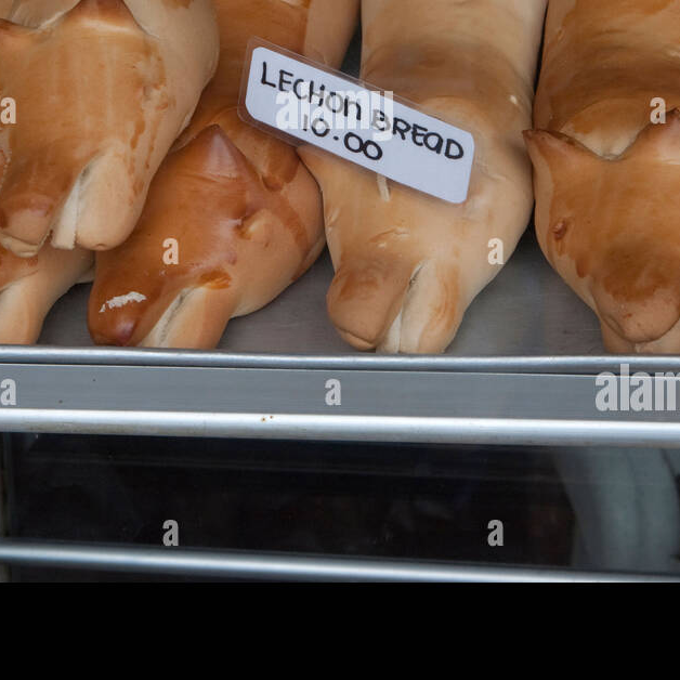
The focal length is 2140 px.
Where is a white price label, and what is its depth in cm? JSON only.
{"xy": [358, 123], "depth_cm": 77.5}
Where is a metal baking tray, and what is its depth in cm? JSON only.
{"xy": [508, 305], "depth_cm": 78.8}
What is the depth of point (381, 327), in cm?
75.2
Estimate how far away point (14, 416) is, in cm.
74.4
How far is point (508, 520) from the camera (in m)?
0.994
